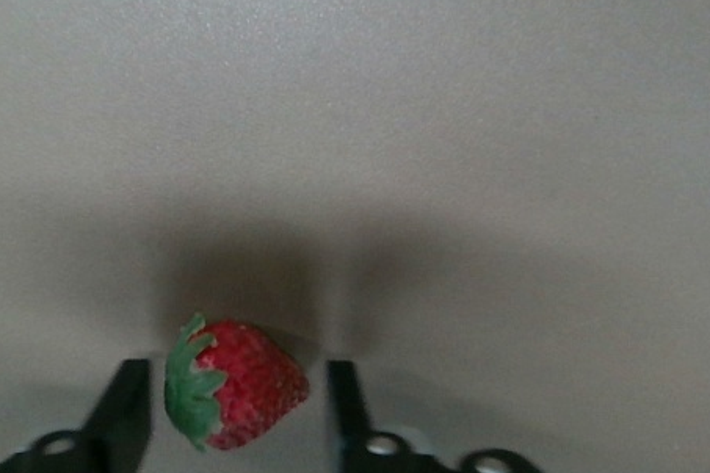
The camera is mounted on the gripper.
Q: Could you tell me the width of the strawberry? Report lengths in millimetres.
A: 30 millimetres.
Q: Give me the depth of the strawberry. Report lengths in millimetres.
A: 140 millimetres.
